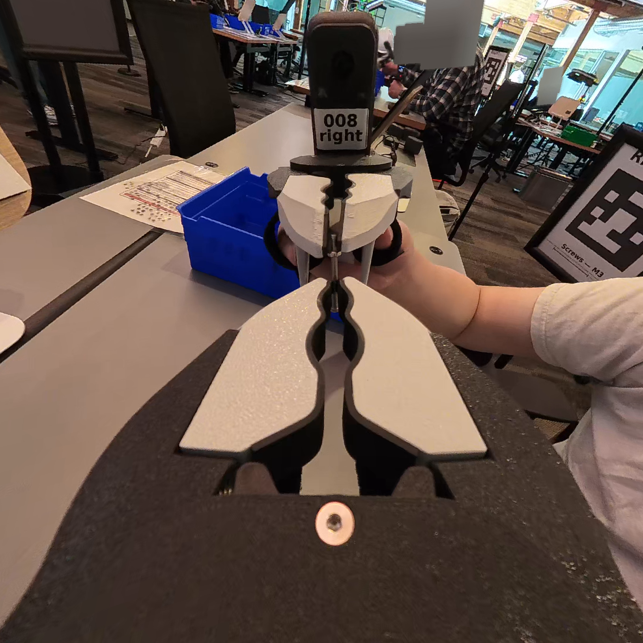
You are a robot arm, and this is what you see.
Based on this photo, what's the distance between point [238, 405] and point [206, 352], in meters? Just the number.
0.022
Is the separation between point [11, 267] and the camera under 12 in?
no
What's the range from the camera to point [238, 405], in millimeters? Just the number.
75
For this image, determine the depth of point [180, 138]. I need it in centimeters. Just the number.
106.8
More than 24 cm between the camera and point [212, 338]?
yes
